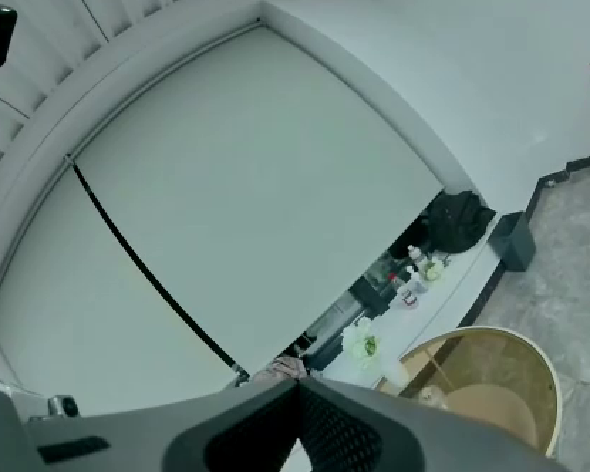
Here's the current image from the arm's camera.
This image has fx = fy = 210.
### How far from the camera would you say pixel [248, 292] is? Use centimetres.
109.4 cm

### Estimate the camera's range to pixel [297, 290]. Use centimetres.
112.1 cm

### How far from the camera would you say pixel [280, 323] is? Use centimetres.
108.3 cm

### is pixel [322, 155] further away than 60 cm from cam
yes

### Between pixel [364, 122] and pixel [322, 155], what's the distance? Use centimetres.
40.9 cm

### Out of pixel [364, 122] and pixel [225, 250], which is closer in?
pixel [225, 250]

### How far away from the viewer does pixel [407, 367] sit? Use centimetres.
67.0 cm

